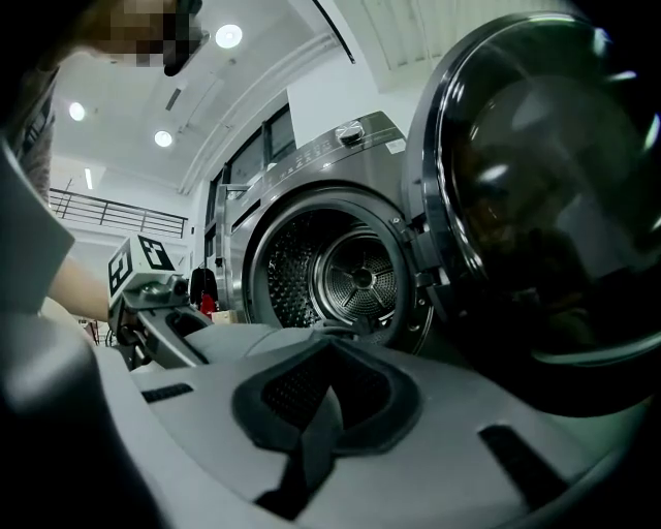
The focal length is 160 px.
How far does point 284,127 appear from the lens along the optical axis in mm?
2643

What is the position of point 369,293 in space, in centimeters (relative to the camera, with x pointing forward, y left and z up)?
(72.6, -18.4, -15.2)

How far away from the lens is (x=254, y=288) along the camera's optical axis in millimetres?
427

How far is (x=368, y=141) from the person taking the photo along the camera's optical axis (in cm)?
27.9

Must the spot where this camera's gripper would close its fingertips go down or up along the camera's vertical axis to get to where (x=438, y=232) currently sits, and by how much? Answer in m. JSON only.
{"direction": "up", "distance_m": 0.086}

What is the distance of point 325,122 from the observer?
1452mm

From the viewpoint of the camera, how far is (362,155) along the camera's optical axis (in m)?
0.280

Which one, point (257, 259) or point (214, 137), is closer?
point (257, 259)

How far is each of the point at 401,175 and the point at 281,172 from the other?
0.306 meters

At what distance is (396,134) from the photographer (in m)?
0.257

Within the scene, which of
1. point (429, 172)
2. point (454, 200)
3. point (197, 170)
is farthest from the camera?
point (197, 170)

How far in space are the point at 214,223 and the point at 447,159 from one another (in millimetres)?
4304

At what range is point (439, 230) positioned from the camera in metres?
0.152

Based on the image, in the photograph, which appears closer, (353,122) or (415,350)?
(415,350)

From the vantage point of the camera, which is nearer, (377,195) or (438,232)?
(438,232)

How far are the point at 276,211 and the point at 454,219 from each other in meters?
0.387

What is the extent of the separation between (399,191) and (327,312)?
67.2cm

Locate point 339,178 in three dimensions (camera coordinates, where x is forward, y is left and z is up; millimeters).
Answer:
(296, -18, 172)

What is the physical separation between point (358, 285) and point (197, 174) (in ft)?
18.542

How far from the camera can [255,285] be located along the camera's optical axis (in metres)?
0.430

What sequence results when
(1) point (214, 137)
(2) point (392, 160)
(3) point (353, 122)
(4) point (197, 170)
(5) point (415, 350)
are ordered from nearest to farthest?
(5) point (415, 350), (2) point (392, 160), (3) point (353, 122), (1) point (214, 137), (4) point (197, 170)

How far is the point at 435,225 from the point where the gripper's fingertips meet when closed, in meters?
0.165

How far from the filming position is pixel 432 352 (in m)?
0.201

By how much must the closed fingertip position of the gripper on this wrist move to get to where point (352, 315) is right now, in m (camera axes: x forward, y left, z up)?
(0.645, -0.117, -0.214)

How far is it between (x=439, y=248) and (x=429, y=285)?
6.1cm

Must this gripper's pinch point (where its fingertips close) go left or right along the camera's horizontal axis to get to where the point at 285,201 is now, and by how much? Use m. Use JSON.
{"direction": "left", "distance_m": 0.108}

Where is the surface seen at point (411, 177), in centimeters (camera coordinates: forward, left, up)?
(17.9, -10.7, 11.3)
